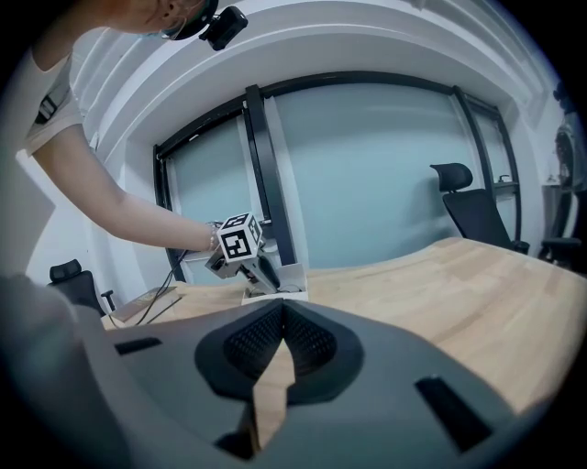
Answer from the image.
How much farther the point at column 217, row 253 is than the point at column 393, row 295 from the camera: 74 mm.
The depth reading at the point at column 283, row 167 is 735 mm.
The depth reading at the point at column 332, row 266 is 789 mm.
